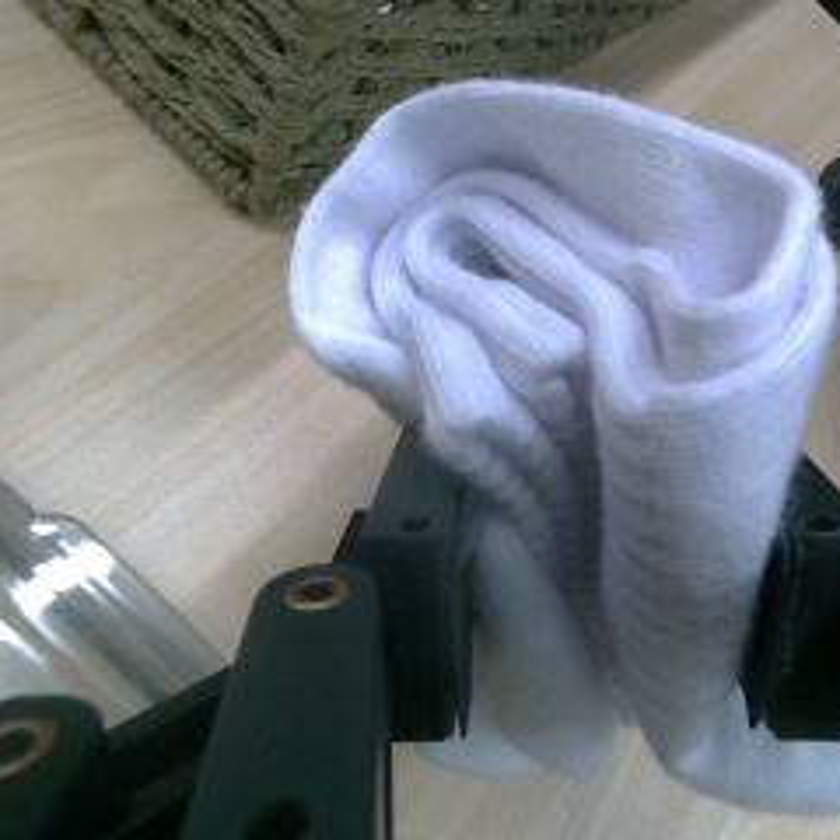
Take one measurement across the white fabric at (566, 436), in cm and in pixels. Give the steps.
Physical span: about 8.3 cm
Opposite edges: (559, 87), (573, 773)
Apparent span = sqrt((573 - 559)^2 + (773 - 87)^2) = 686 px
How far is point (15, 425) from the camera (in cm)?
13.5
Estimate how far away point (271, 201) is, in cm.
17.1
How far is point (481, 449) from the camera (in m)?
0.079
